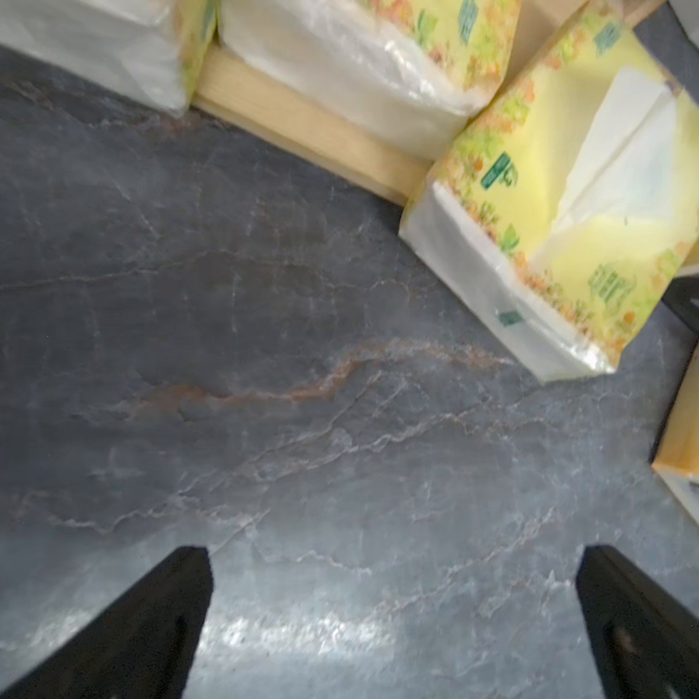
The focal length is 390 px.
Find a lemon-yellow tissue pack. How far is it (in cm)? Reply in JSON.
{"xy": [554, 219], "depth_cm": 14.6}
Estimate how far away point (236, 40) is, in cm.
13.2
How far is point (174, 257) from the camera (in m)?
0.151
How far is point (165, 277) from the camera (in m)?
0.150
